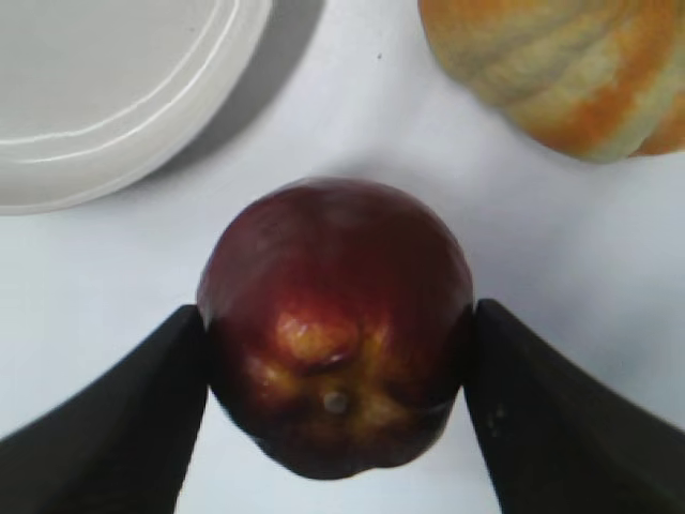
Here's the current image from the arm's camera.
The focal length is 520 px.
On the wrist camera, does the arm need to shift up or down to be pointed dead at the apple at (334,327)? The answer is up.
